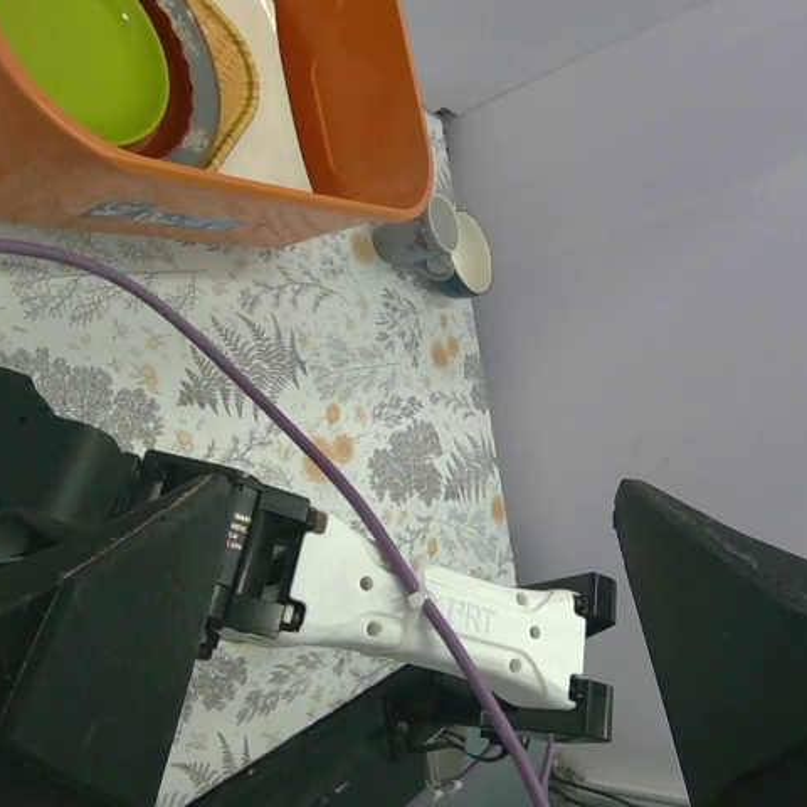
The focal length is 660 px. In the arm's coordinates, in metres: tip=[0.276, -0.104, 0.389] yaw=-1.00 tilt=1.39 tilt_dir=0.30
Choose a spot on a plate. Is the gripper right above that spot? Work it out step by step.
Plate: at (91, 51)
Going straight down, the gripper lands: left of the picture
Error right in the picture ≈ 0.017 m
Error up in the picture ≈ 0.338 m
Picture right, in the arm's axes = (cos(yaw), sin(yaw)) = (cos(-1.00), sin(-1.00)) = (0.540, -0.841)
Picture up, in the arm's axes = (-sin(yaw), cos(yaw)) = (0.841, 0.540)
Move = error right × picture right + error up × picture up = 0.017 × (0.540, -0.841) + 0.338 × (0.841, 0.540) = (0.293, 0.168) m
Goal = tip + move = (0.276, -0.104) + (0.293, 0.168) = (0.569, 0.064) m
Distance to move = √(0.293² + 0.168²) = 0.338 m
Lined up (within 0.02 m)? 0.338 ≥ 0.02, so no
